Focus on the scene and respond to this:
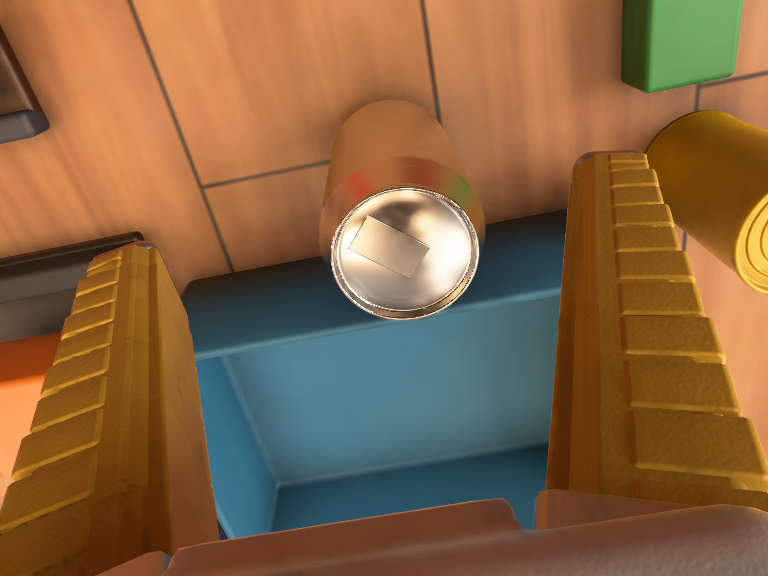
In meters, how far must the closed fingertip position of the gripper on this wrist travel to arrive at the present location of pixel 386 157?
0.033

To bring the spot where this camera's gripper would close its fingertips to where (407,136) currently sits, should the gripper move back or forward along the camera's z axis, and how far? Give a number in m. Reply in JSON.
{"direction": "forward", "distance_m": 0.036}

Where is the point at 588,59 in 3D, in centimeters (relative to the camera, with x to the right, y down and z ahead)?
(9.9, -11.1, 26.7)

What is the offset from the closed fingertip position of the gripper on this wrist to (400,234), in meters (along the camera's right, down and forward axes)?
(0.010, -0.003, 0.013)

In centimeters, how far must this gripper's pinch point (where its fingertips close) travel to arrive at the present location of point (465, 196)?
3.9

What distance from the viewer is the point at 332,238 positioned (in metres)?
0.183

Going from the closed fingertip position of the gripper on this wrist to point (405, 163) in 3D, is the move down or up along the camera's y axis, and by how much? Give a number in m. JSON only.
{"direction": "up", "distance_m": 0.026}

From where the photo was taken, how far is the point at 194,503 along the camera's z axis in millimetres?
90

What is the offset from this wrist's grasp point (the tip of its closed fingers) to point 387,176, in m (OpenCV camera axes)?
(0.006, -0.021, 0.009)

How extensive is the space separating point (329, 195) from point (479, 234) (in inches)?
2.09

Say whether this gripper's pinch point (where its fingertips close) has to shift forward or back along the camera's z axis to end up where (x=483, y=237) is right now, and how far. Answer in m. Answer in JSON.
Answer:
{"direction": "forward", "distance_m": 0.026}

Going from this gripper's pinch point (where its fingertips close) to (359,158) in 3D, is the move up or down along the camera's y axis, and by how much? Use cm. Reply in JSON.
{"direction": "up", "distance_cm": 3.1}

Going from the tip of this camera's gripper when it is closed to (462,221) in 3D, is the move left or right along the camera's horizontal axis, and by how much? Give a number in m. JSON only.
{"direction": "right", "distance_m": 0.031}

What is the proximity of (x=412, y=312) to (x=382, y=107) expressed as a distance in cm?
10.4

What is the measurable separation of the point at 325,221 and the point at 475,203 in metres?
0.052

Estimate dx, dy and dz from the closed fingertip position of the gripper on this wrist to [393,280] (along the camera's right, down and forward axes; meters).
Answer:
(0.008, 0.012, 0.023)

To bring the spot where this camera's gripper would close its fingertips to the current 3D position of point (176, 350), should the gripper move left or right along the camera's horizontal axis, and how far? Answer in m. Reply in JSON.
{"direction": "left", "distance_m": 0.043}

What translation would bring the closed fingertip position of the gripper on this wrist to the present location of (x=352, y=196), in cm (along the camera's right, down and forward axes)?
(-0.5, -1.5, 1.1)

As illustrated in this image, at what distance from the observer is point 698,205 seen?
24.3cm

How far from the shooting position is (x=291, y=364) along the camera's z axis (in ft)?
1.138
